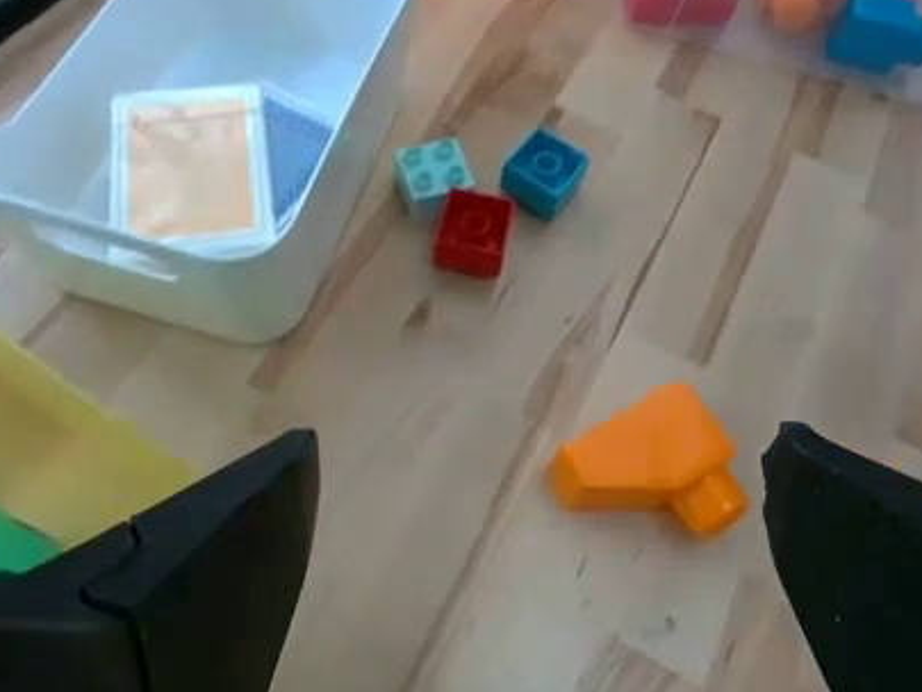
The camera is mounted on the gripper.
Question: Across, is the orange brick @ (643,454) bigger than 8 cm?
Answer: no

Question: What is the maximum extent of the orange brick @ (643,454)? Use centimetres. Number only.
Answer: 6.9

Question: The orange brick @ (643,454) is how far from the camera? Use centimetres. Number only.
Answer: 28.6

